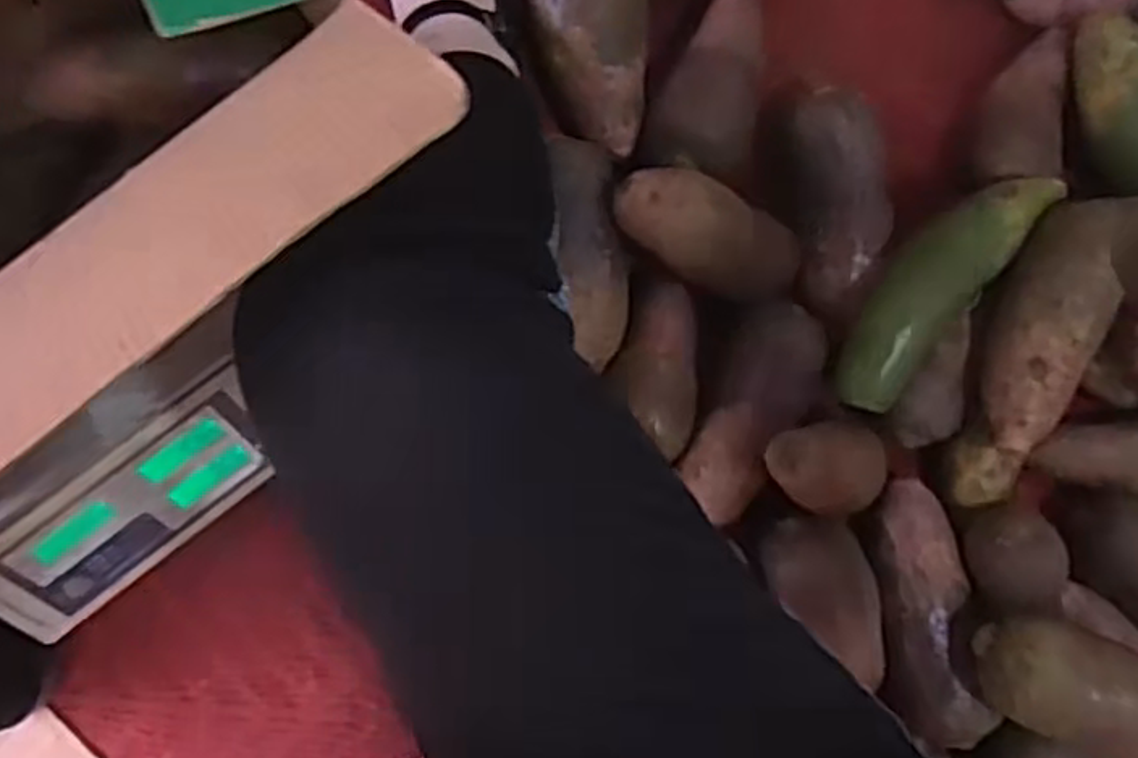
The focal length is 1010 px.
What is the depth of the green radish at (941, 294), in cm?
66.7
